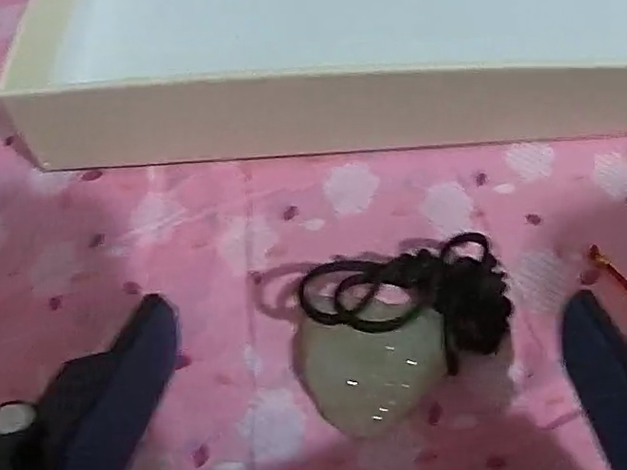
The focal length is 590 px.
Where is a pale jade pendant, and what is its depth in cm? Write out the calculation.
Pixel: (363, 382)
Endpoints: (303, 381), (446, 368)
Span in pixels = √((446 − 303)² + (381 − 368)²) = 144 px
True span ≈ 3.2 cm
Distance from the camera = focal length × true span / span in pixels = 590 × 3.2 / 144 = 13.1 cm
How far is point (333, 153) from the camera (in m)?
0.161
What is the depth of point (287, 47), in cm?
18.6
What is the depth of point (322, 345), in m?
0.127
